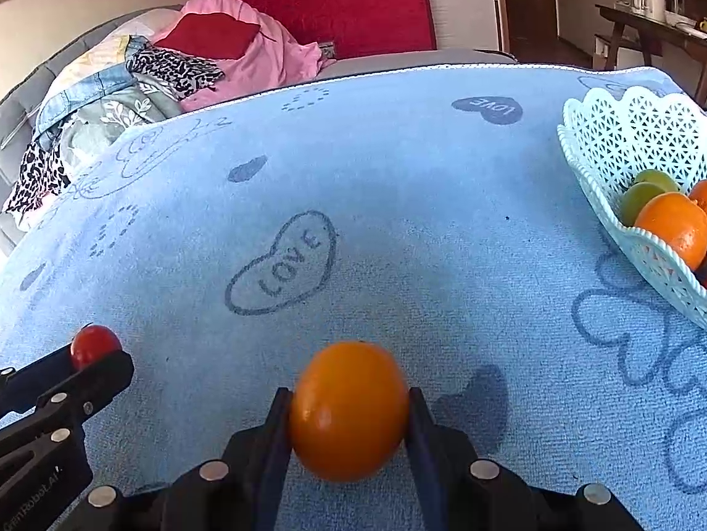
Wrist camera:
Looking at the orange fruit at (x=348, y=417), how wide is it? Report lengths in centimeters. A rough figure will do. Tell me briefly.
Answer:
That'd be about 3 cm.
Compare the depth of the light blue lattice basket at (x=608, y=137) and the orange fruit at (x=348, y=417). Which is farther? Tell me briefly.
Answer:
The light blue lattice basket, it's more distant.
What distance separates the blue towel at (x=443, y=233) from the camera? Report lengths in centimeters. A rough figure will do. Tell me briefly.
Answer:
Depth: 20 cm.
